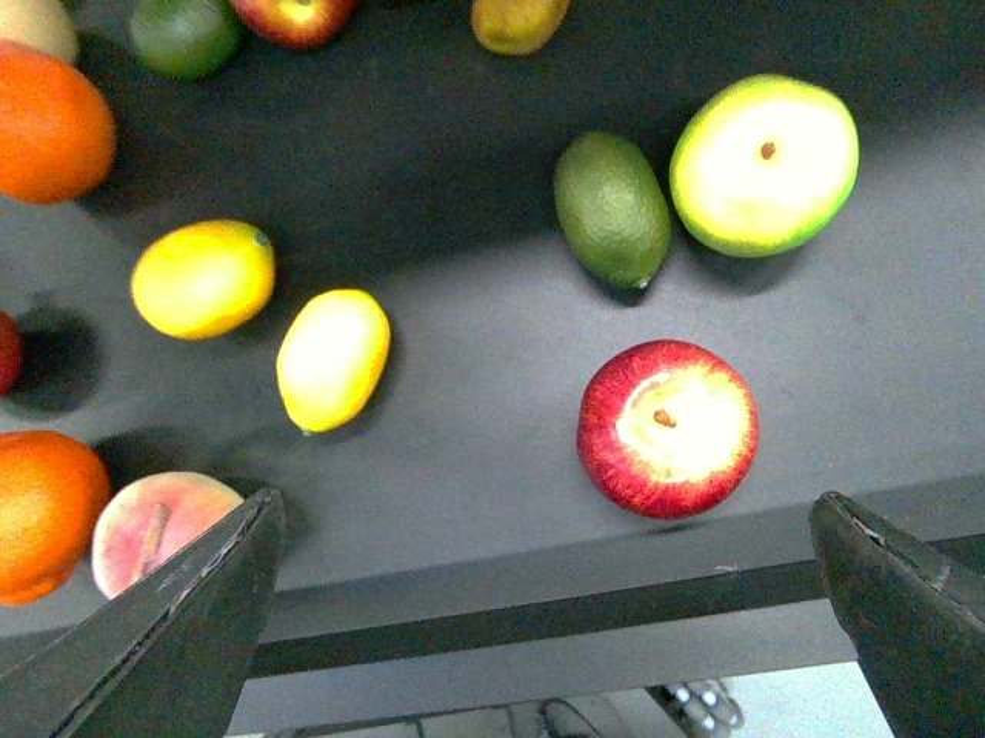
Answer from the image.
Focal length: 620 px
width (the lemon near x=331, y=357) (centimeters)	5.7
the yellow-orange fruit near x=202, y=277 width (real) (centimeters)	8.5
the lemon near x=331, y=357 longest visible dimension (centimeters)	8.3
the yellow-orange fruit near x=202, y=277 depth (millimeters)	349
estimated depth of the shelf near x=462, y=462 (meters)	0.349
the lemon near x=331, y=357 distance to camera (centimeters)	32.7
